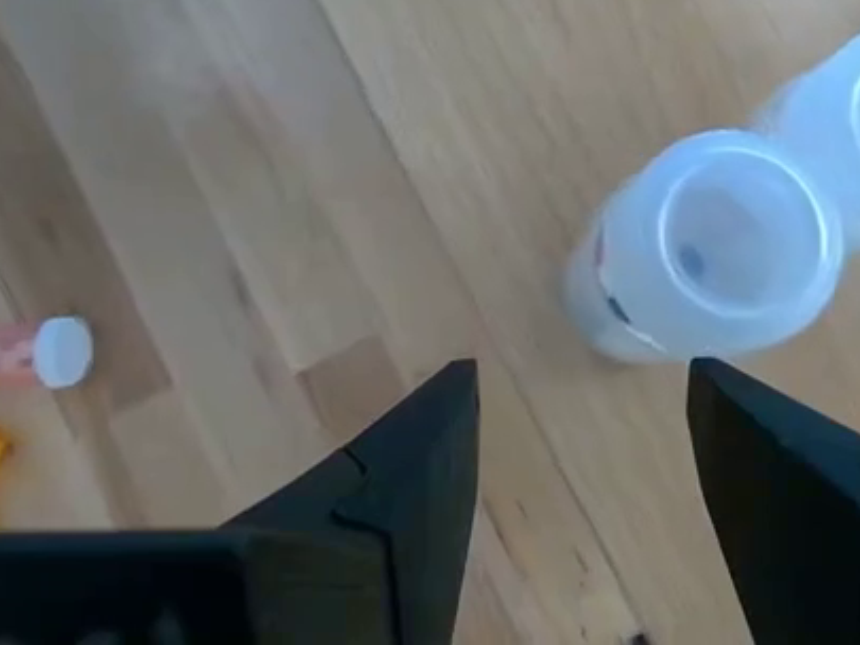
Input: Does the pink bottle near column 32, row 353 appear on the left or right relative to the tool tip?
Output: Looks like left.
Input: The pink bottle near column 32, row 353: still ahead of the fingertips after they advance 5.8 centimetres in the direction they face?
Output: Yes
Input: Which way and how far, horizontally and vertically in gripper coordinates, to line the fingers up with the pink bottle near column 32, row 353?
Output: It's 20.4 centimetres to the left and 6.8 centimetres down in the gripper's frame.
